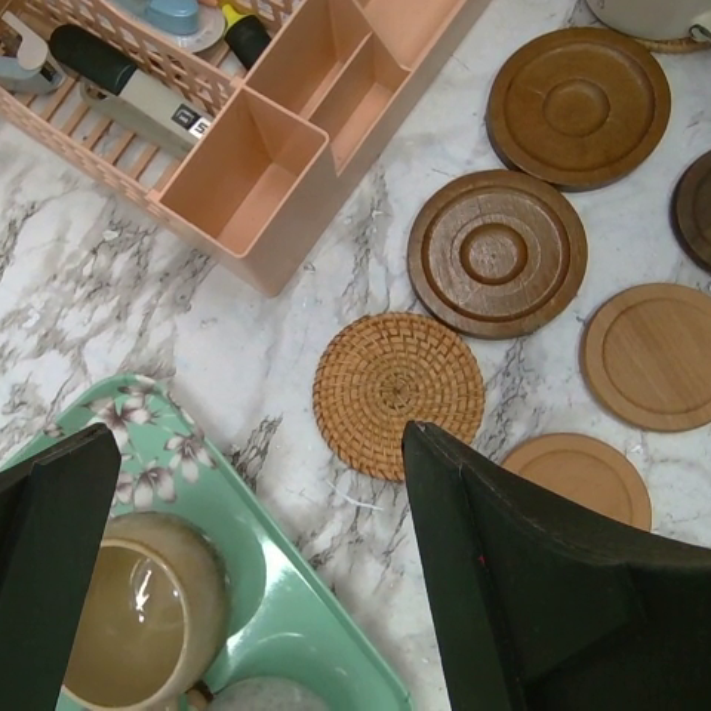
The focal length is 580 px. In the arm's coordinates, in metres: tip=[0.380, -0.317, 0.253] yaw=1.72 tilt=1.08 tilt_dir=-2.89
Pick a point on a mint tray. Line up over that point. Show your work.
Mint tray: at (292, 633)
Where the gripper would land: (342, 461)
Error right in the image: about -0.034 m
Error up in the image: about -0.105 m
Image right, in the arm's axes = (cos(yaw), sin(yaw)) = (cos(1.72), sin(1.72)) = (-0.149, 0.989)
Image up, in the arm's axes = (-sin(yaw), cos(yaw)) = (-0.989, -0.149)
Move = error right * image right + error up * image up = -0.034 * (-0.149, 0.989) + (-0.105) * (-0.989, -0.149) = (0.109, -0.018) m
New position = tip + move = (0.380, -0.317) + (0.109, -0.018) = (0.489, -0.335) m
Length of the move = sqrt(0.109^2 + (-0.018)^2) = 0.110 m
Lined up before moving (within 0.02 m)? 0.110 >= 0.02, so no
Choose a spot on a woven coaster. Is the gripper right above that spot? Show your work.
Woven coaster: at (394, 369)
Where the gripper would land: (342, 461)
Error right in the image: about 0.036 m
Error up in the image: about 0.057 m
Image right, in the arm's axes = (cos(yaw), sin(yaw)) = (cos(1.72), sin(1.72)) = (-0.149, 0.989)
Image up, in the arm's axes = (-sin(yaw), cos(yaw)) = (-0.989, -0.149)
Move = error right * image right + error up * image up = 0.036 * (-0.149, 0.989) + 0.057 * (-0.989, -0.149) = (-0.062, 0.027) m
New position = tip + move = (0.380, -0.317) + (-0.062, 0.027) = (0.318, -0.290) m
Length of the move = sqrt((-0.062)^2 + 0.027^2) = 0.068 m
Lined up (within 0.02 m)? 0.068 >= 0.02, so no
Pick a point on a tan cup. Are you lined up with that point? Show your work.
Tan cup: at (154, 618)
Where the gripper would land: (342, 461)
Error right in the image: about -0.120 m
Error up in the image: about -0.097 m
Image right, in the arm's axes = (cos(yaw), sin(yaw)) = (cos(1.72), sin(1.72)) = (-0.149, 0.989)
Image up, in the arm's axes = (-sin(yaw), cos(yaw)) = (-0.989, -0.149)
Move = error right * image right + error up * image up = -0.120 * (-0.149, 0.989) + (-0.097) * (-0.989, -0.149) = (0.114, -0.104) m
New position = tip + move = (0.380, -0.317) + (0.114, -0.104) = (0.494, -0.421) m
Length of the move = sqrt(0.114^2 + (-0.104)^2) = 0.154 m
Lined up (within 0.02 m)? 0.154 >= 0.02, so no
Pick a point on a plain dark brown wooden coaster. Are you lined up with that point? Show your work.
Plain dark brown wooden coaster: at (579, 102)
Where the gripper would land: (342, 461)
Error right in the image: about 0.161 m
Error up in the image: about 0.225 m
Image right, in the arm's axes = (cos(yaw), sin(yaw)) = (cos(1.72), sin(1.72)) = (-0.149, 0.989)
Image up, in the arm's axes = (-sin(yaw), cos(yaw)) = (-0.989, -0.149)
Move = error right * image right + error up * image up = 0.161 * (-0.149, 0.989) + 0.225 * (-0.989, -0.149) = (-0.247, 0.126) m
New position = tip + move = (0.380, -0.317) + (-0.247, 0.126) = (0.133, -0.191) m
Length of the move = sqrt((-0.247)^2 + 0.126^2) = 0.277 m
Lined up (within 0.02 m)? 0.277 >= 0.02, so no
